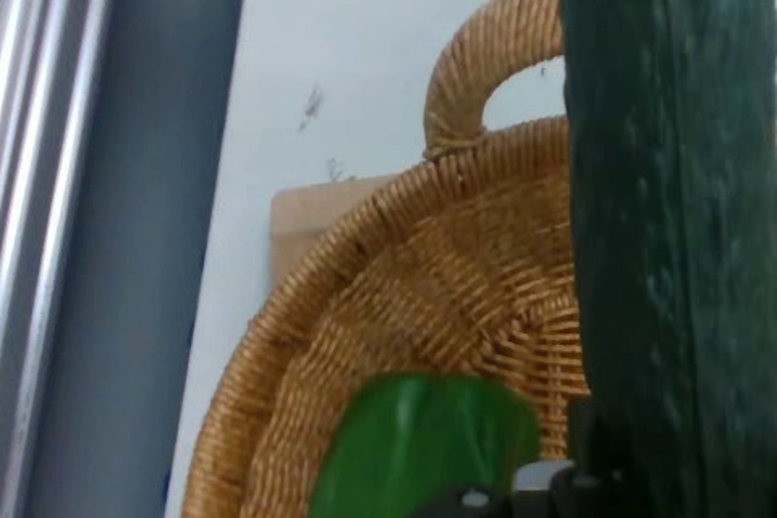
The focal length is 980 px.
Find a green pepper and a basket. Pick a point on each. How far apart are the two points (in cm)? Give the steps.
Green pepper: pixel (418, 436), depth: about 32.6 cm
Basket: pixel (444, 274), depth: about 34.6 cm
Offset in the image plane: about 5.4 cm
Depth offset = 34.6 - 32.6 = 2.0 cm
Distance = sqrt(offset in the image plane^2 + depth offset^2) = sqrt(5.4^2 + 2.0^2) = 5.8 cm
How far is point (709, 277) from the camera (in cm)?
14.1
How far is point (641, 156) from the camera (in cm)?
14.1
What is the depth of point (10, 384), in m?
0.390
